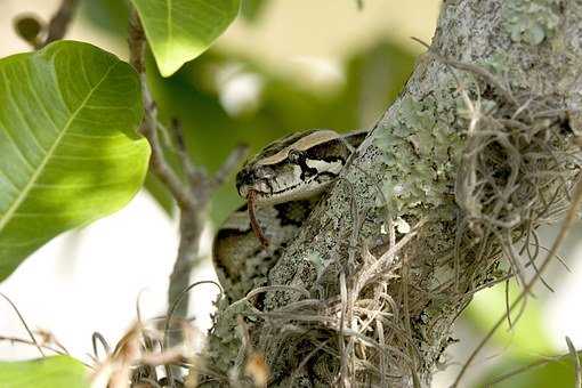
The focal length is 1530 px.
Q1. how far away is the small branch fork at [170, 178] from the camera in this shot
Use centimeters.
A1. roughly 70.9 cm

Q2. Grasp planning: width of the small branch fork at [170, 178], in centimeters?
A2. roughly 4.3 cm

